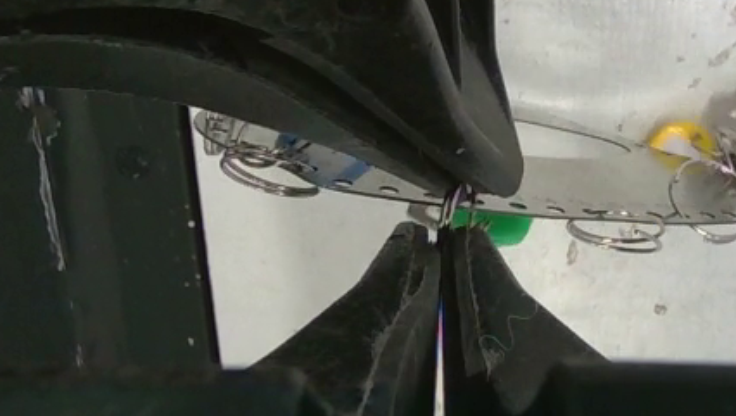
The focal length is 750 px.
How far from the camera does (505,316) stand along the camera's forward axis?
9.2 cm

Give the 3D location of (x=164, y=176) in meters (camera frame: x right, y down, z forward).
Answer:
(-0.085, -0.014, 0.328)

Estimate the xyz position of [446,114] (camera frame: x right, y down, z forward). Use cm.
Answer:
(1.2, -1.4, 11.5)

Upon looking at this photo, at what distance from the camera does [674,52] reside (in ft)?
0.876

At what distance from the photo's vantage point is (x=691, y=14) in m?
0.261

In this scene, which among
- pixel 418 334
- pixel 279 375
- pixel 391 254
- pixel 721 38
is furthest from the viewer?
pixel 721 38

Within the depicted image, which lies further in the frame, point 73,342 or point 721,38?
point 73,342

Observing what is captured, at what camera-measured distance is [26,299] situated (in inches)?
14.28

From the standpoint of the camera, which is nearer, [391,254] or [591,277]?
[391,254]

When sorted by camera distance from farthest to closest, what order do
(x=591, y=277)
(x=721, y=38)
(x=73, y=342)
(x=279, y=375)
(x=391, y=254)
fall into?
(x=73, y=342) → (x=591, y=277) → (x=721, y=38) → (x=391, y=254) → (x=279, y=375)

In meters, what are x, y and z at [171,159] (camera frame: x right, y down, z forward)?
(-0.081, -0.021, 0.325)

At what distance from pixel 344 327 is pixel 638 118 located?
22.1 cm

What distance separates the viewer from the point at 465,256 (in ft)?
0.382

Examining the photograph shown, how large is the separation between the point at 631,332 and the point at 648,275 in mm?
27

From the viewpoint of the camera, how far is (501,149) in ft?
0.458

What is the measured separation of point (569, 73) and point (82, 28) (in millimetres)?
230

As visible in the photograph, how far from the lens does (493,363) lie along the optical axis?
7.7 cm

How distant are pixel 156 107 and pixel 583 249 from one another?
0.185m

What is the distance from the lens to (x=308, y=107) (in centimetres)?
10.9

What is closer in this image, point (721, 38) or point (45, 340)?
point (721, 38)

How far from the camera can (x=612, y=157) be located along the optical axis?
0.282 m

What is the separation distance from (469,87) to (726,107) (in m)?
0.186

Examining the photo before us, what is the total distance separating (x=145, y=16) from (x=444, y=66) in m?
0.041
